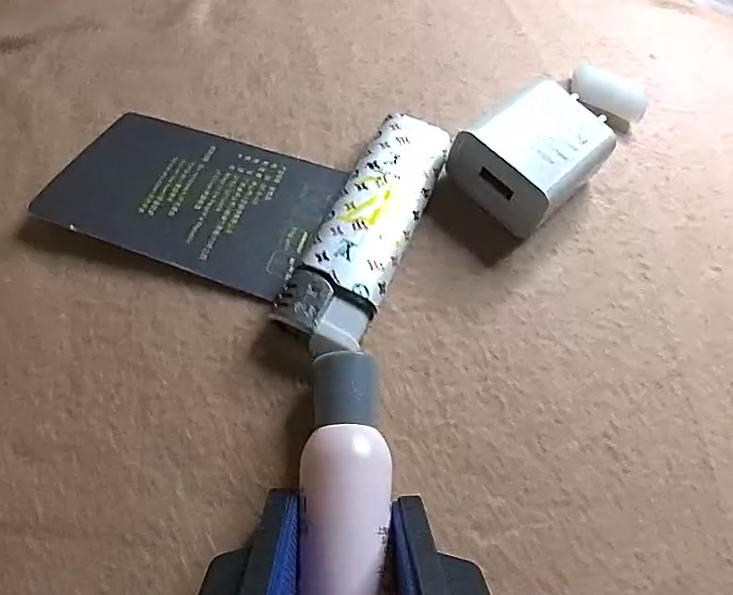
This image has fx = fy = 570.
Query: Distance from the spot at pixel (91,562) to the spot at pixel (690,318) in cm?
Result: 18.8 centimetres
Query: Tell me if the spot at pixel (345,130) is farther away than the spot at pixel (91,562). (Y/N)
Result: Y
Query: The spot at pixel (663,565) — depth in cm?
Result: 12.7 centimetres
Query: What's the distance from my viewpoint to the spot at pixel (534,159) in cm?
Result: 15.6 centimetres
Query: What's the distance from my viewpoint to the spot at pixel (279,114) in cm?
Result: 18.0 centimetres
